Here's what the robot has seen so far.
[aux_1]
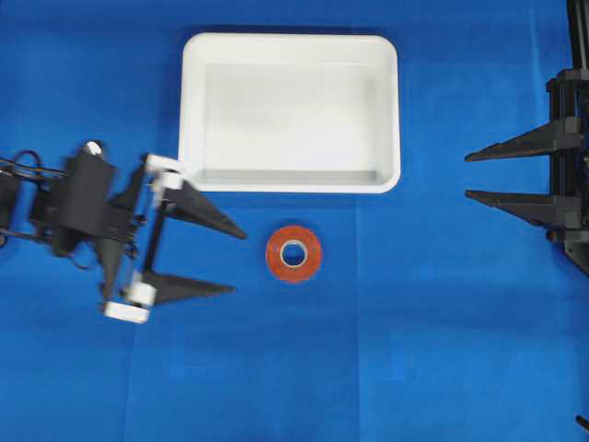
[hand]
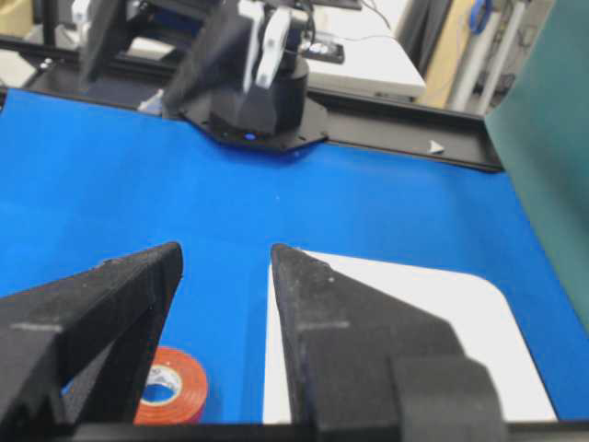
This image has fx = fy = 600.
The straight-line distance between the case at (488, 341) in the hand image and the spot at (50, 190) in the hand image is 18.1 inches.
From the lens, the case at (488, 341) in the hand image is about 21.6 inches away.
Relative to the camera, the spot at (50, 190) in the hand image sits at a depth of 24.4 inches.
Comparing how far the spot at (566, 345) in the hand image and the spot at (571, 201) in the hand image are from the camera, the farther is the spot at (571, 201) in the hand image.
